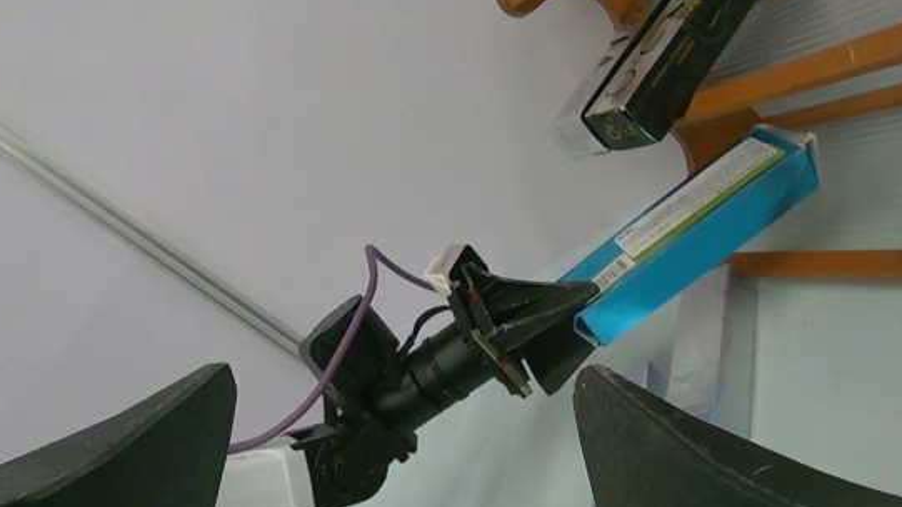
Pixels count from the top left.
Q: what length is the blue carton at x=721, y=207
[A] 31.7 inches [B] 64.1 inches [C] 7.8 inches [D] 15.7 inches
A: [C] 7.8 inches
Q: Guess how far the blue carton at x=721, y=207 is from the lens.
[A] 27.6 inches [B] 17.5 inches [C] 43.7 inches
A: [B] 17.5 inches
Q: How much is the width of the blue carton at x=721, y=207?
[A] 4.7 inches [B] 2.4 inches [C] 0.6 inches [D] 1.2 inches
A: [B] 2.4 inches
